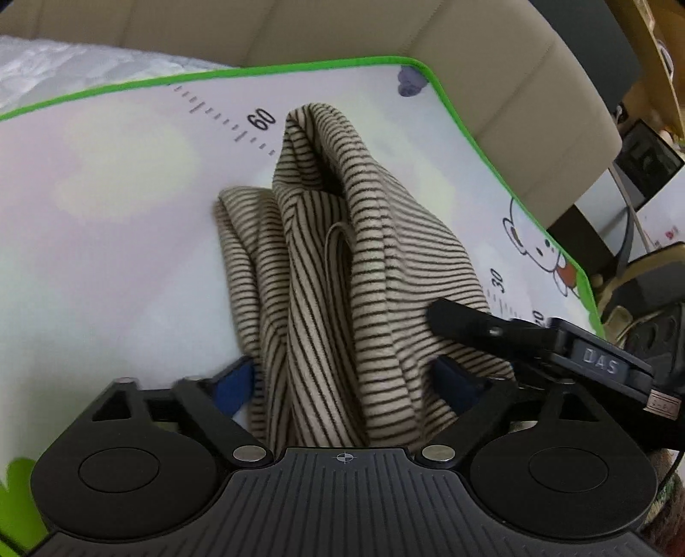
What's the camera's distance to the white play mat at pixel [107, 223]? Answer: 0.137 metres
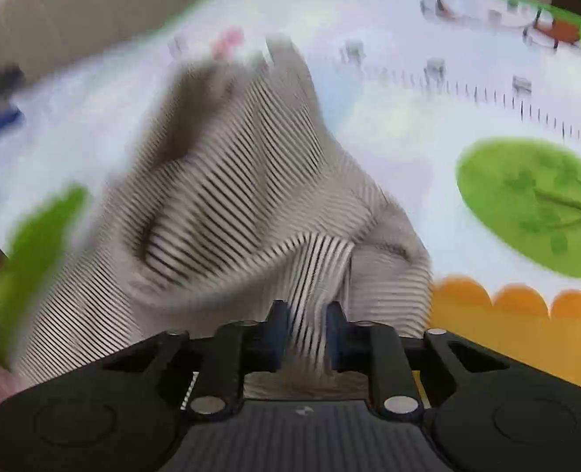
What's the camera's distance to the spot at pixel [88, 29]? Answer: 0.552 metres
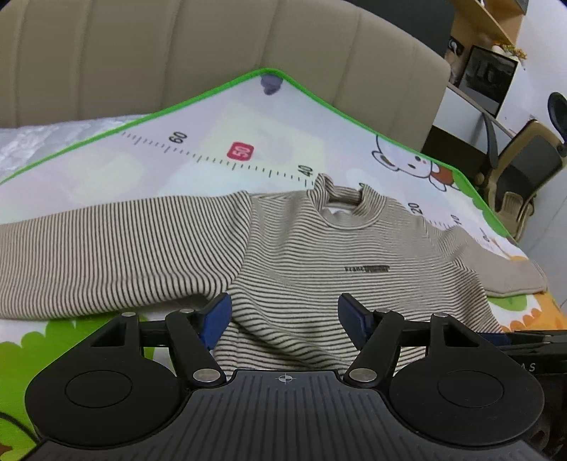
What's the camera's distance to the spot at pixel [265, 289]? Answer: 0.200 metres
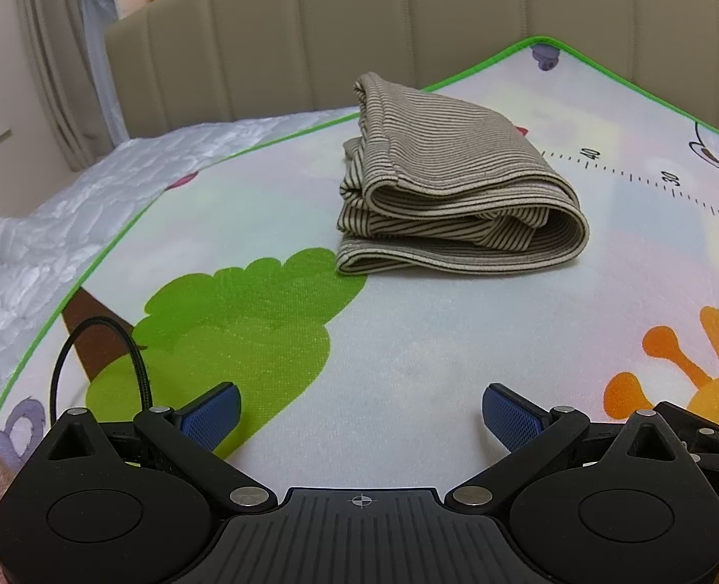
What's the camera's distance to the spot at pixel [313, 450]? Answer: 0.152 metres
